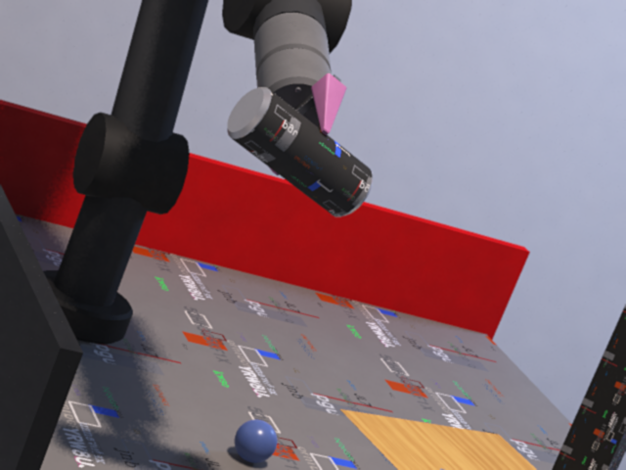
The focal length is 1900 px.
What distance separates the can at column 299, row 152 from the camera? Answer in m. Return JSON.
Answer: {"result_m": 1.6}
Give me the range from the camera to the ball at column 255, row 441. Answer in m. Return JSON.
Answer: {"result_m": 1.9}
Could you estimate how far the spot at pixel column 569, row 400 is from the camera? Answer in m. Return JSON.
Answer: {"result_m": 4.7}
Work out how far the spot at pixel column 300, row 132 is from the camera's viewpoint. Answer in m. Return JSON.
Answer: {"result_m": 1.6}
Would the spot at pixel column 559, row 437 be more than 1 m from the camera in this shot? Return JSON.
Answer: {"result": true}
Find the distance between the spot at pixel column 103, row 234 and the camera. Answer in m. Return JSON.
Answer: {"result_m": 2.0}
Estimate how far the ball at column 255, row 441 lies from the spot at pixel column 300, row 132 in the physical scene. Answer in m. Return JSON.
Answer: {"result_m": 0.4}
